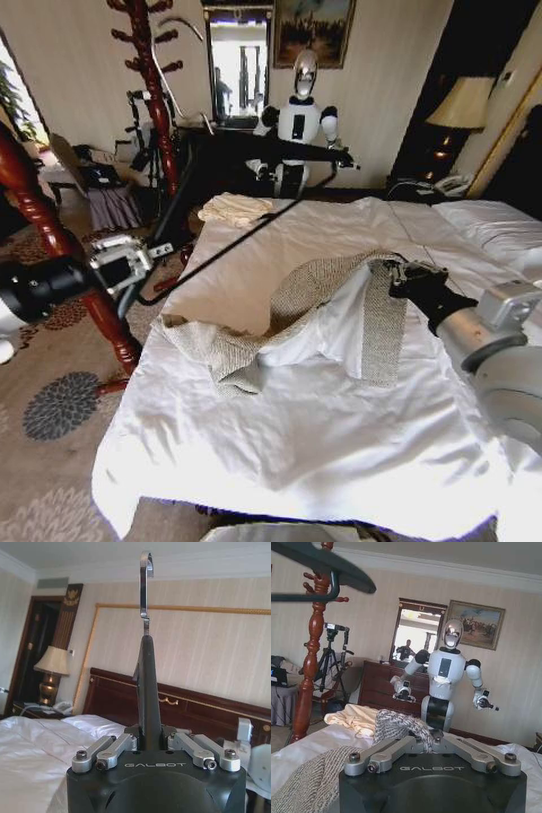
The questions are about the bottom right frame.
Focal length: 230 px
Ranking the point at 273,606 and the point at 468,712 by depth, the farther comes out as the point at 273,606.
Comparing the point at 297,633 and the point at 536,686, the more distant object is the point at 297,633.
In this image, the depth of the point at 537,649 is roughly 10.8 ft.
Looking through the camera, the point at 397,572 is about 11.9 ft away.
